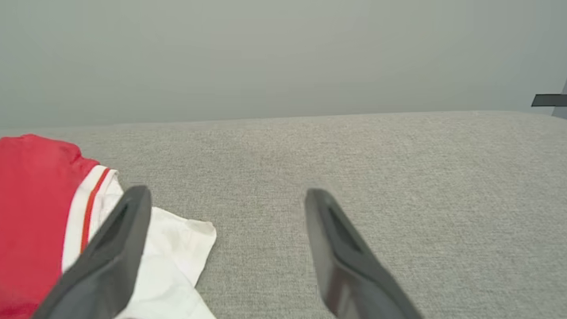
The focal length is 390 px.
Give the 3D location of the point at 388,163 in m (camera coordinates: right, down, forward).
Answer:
(0.084, 0.004, 0.337)

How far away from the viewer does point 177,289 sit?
18.2 cm

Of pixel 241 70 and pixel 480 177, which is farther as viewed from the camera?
pixel 241 70

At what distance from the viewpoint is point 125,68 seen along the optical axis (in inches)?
22.62

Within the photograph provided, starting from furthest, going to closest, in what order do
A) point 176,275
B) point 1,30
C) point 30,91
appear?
point 30,91 → point 1,30 → point 176,275

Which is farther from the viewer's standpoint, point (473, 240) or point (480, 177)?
point (480, 177)

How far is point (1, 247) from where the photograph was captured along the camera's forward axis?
0.179 m

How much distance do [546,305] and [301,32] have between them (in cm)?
43.6

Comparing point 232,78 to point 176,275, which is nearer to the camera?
point 176,275

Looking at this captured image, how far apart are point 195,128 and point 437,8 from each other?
0.370 m

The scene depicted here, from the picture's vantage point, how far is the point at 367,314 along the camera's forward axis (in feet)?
0.250

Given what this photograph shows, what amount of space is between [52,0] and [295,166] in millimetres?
452

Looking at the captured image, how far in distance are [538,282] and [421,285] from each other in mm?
65

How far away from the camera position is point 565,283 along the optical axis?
23.8 centimetres

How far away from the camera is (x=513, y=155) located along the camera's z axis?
0.359 m

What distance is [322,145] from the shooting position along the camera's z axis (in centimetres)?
36.3

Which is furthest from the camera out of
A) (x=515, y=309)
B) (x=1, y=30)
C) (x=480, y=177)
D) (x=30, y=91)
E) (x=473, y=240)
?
(x=30, y=91)

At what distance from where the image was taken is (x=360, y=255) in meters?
0.088

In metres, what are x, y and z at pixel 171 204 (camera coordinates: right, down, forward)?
(-0.081, 0.033, 0.275)

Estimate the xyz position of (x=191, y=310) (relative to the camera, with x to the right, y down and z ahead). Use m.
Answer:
(-0.042, 0.069, 0.173)

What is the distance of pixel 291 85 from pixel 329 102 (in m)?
0.065

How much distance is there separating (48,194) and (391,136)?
0.294 m

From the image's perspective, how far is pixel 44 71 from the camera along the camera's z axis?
571 mm
